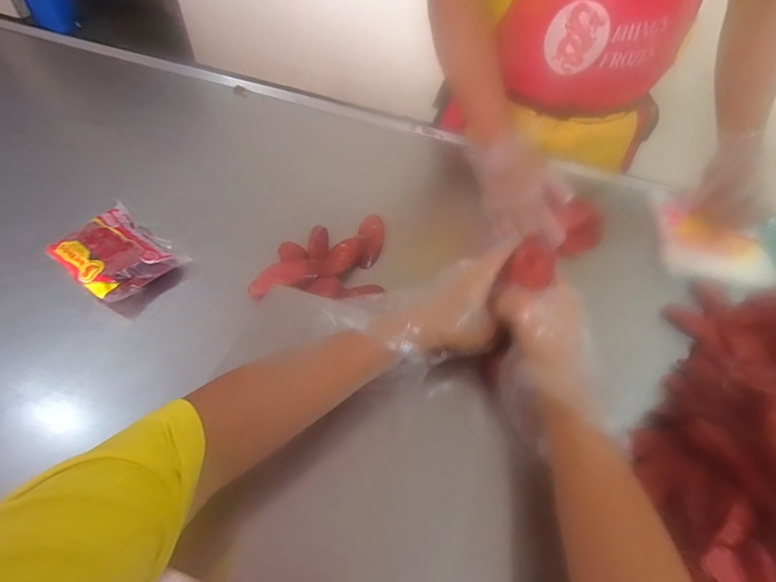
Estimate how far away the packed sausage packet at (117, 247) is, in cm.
54.4
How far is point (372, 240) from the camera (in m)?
0.612
